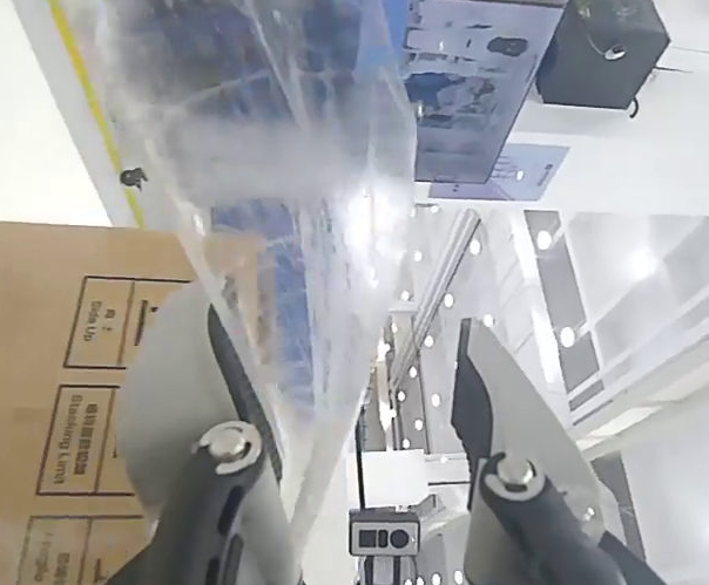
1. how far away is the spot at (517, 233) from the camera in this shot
approx. 578.6 centimetres
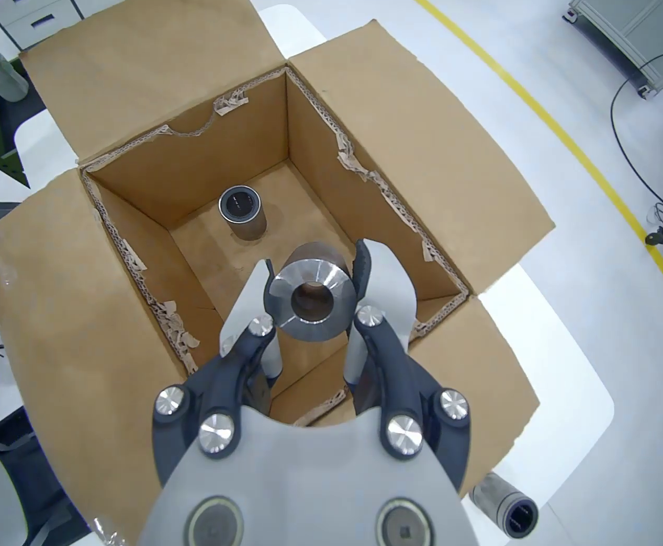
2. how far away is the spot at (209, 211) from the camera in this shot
approx. 35.9 centimetres
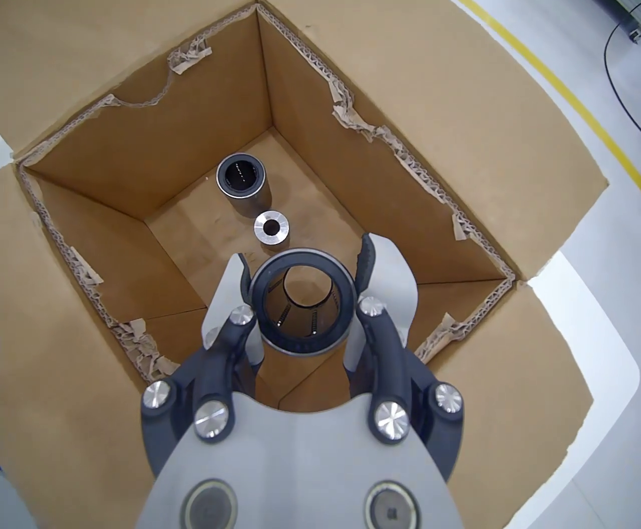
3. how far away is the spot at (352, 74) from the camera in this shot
approx. 17.0 centimetres
